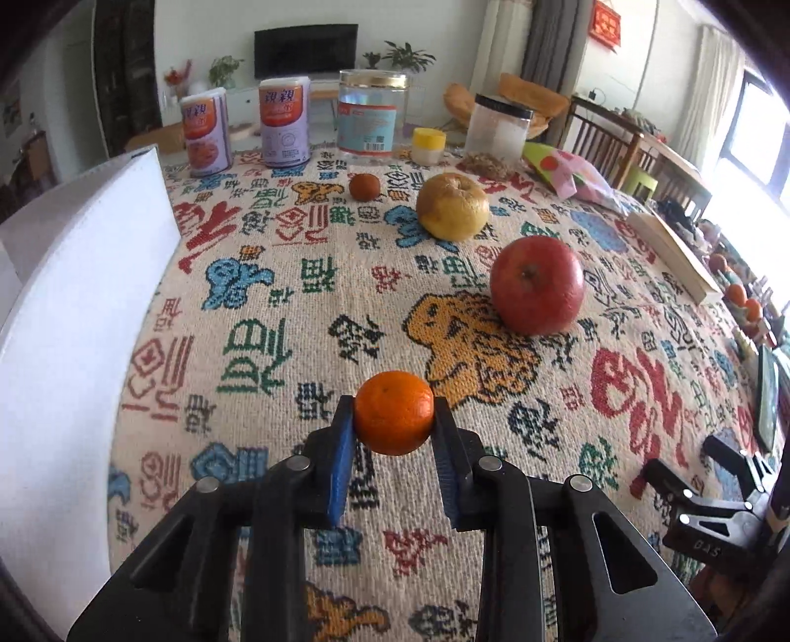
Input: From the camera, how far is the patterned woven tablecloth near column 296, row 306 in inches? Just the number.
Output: 8
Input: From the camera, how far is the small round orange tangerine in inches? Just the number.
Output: 4
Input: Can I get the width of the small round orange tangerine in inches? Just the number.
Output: 1
